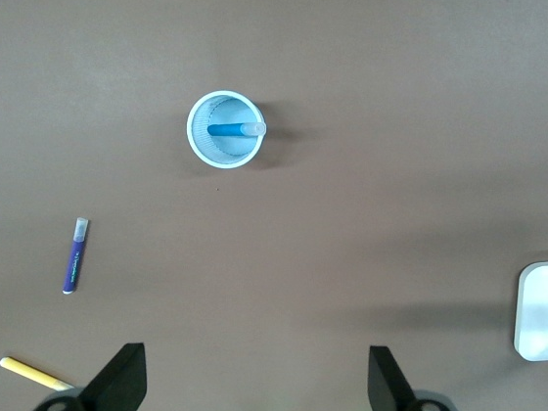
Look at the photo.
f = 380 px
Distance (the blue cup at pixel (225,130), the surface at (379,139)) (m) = 0.22
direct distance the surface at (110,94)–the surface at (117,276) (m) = 0.28
